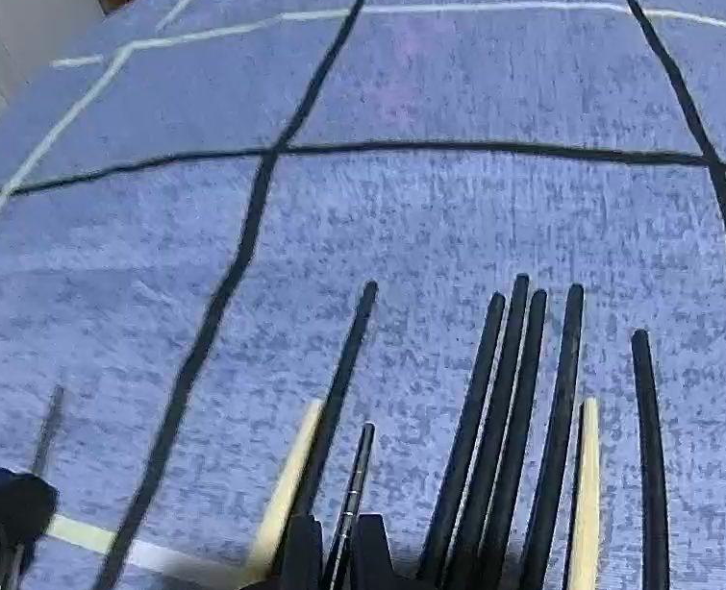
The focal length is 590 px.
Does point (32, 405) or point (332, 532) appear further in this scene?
point (32, 405)

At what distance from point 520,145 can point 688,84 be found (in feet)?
0.314

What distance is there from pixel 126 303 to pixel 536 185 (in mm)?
145

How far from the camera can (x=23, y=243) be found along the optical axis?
0.236 meters

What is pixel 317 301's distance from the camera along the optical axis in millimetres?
177

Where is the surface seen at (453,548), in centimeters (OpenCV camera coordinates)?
(2.1, 5.6, 12.2)

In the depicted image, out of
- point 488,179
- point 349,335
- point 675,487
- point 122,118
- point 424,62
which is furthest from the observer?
point 122,118

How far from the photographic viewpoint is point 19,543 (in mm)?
131

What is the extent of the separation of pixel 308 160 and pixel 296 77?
3.03 inches

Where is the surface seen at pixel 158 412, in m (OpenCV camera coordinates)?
(-0.059, 0.033, 0.162)

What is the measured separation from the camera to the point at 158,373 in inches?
6.76

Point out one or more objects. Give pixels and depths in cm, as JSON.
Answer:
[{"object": "thin dark metal chopstick", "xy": [356, 468], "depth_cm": 14.0}, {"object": "pale wooden chopstick", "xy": [289, 482], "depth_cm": 14.1}]

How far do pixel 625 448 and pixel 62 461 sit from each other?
15.8cm

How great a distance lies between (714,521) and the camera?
11.2cm

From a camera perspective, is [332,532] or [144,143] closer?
[332,532]

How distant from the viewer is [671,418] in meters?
0.131

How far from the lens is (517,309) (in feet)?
0.529

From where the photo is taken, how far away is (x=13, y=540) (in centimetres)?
12.8
